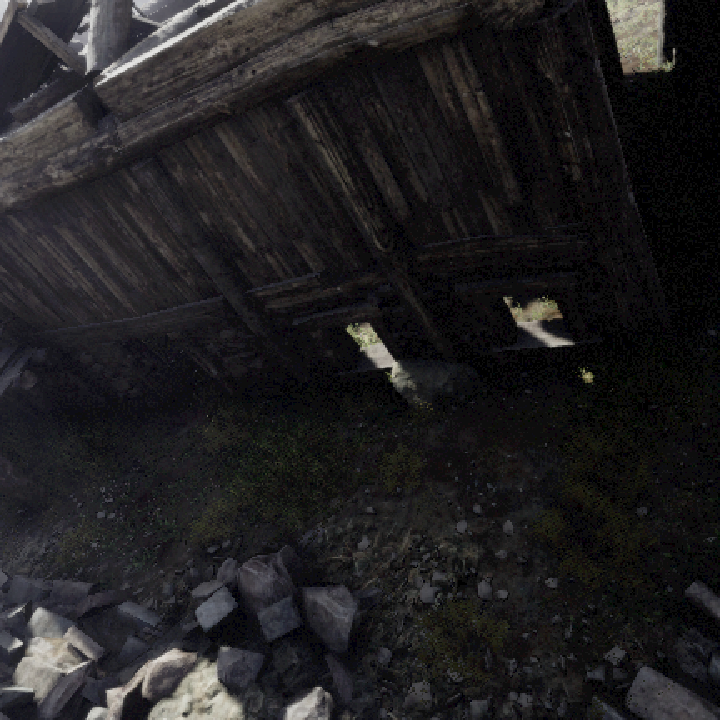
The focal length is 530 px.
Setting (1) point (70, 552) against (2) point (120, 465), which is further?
(2) point (120, 465)

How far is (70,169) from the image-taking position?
261 inches

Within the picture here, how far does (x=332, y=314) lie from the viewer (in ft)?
23.9

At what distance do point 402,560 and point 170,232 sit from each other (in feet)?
16.2

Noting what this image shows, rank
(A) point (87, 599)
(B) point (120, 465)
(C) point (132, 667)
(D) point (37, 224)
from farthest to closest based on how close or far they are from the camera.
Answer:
(B) point (120, 465), (D) point (37, 224), (A) point (87, 599), (C) point (132, 667)

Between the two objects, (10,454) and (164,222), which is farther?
(10,454)

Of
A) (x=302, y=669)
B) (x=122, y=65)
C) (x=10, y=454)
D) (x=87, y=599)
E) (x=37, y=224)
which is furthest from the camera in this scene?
(x=10, y=454)

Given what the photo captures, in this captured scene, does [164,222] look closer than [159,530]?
Yes

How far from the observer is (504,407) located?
22.2 feet

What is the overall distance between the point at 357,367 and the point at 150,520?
3.79 meters

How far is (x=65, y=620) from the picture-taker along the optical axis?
7.11 m

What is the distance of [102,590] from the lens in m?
7.67

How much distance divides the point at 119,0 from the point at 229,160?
2.46 m

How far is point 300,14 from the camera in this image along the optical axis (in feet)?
15.0

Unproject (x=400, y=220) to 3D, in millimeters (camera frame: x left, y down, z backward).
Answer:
(-469, -1555, -5819)

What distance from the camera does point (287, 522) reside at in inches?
281

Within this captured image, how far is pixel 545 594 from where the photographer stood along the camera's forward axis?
5.16 meters

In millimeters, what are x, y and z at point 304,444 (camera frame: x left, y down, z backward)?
(719, 1108, -7309)

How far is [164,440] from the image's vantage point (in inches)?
383

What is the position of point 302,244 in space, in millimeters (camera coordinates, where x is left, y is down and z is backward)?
(690, -1449, -6599)

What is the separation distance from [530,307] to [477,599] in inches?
169

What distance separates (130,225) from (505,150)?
4.99m

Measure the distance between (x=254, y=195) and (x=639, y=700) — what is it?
6.08 meters
